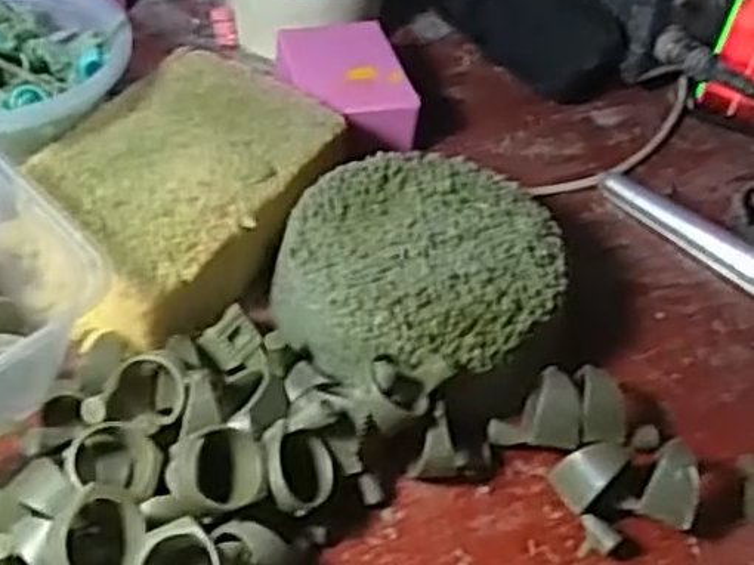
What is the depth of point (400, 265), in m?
0.316
